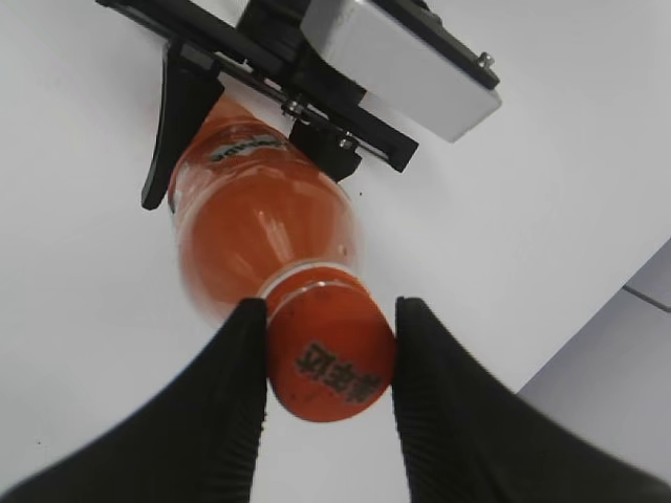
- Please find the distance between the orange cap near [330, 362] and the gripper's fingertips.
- about 0.6 inches
